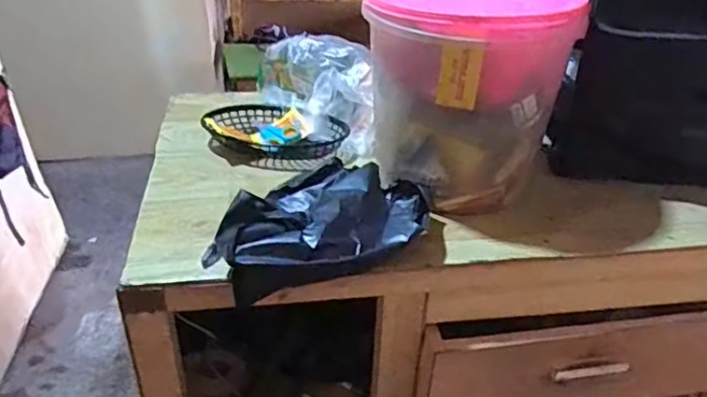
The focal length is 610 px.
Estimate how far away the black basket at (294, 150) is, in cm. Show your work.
Endpoints: (200, 119), (346, 137)
Physical span ~ 22.5 cm
Span in pixels = sqrt((346 - 200)**2 + (137 - 119)**2) = 147 px
Depth = focal length * physical span / span in pixels = 610 * 22.5 / 147 = 93.4 cm
